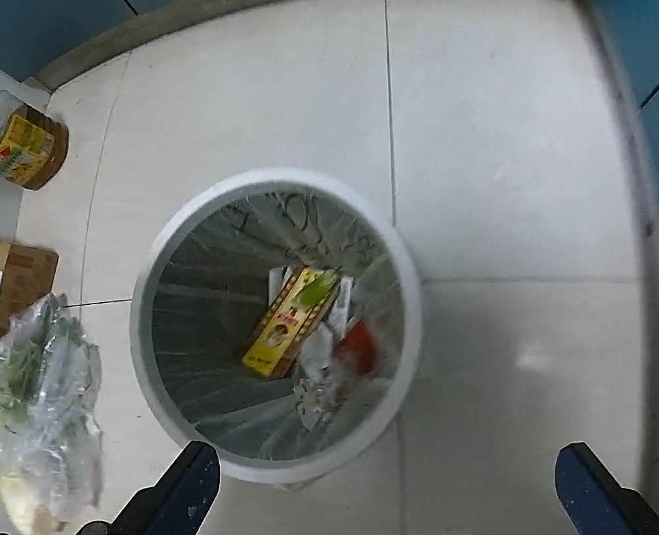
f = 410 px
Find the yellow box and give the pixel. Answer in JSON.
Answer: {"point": [291, 322]}
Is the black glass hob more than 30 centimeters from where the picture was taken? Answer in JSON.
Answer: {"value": null}
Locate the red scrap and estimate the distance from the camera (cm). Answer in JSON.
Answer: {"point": [357, 343], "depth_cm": 44.8}
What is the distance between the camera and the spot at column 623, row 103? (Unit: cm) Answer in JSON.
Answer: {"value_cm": 46.8}
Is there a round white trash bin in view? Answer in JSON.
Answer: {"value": true}
